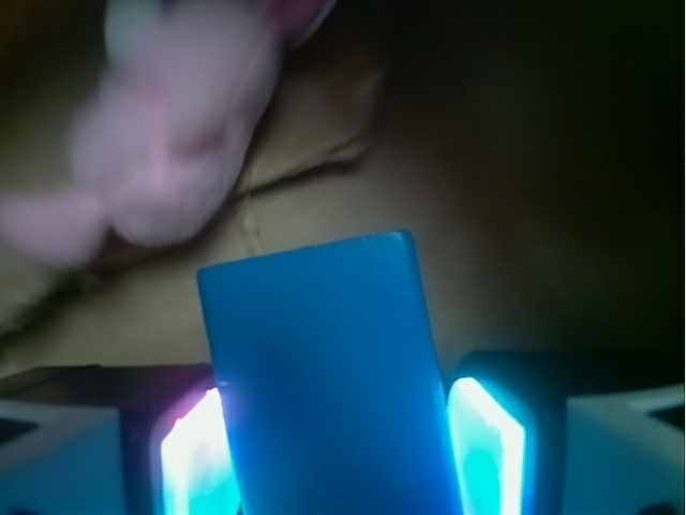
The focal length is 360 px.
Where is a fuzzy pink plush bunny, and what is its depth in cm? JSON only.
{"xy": [161, 140], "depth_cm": 7.7}
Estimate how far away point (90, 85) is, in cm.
11.2
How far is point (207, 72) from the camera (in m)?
0.077
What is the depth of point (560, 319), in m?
0.111
